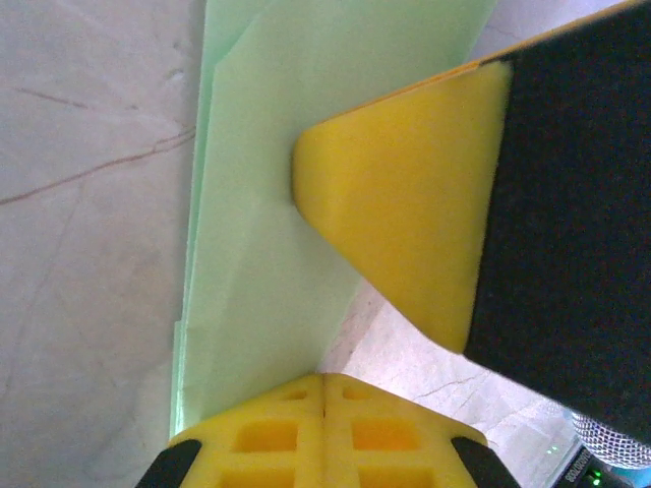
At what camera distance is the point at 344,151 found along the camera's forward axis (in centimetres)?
5.8

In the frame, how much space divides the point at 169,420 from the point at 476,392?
12.8cm

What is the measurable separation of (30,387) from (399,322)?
8.2 cm

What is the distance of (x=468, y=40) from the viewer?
9.3cm

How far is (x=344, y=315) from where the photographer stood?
93mm

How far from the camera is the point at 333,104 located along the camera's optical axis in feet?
0.24

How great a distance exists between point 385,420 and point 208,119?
0.06 metres

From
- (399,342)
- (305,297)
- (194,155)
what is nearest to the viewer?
(194,155)

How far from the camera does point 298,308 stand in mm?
83

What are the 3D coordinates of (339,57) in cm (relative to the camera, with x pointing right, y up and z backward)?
(0.3, 3.4, -7.1)

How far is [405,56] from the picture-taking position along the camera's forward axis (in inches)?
3.21

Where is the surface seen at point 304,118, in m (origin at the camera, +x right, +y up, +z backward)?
(-0.003, 0.022, -0.071)

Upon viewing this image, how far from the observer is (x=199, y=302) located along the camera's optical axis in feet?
0.22

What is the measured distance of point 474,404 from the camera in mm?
159

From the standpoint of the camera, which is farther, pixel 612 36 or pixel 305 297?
pixel 305 297

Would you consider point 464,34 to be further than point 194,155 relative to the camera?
Yes

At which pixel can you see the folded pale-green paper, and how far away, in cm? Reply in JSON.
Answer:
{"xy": [259, 203], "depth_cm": 7.0}

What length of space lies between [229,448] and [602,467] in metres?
0.40
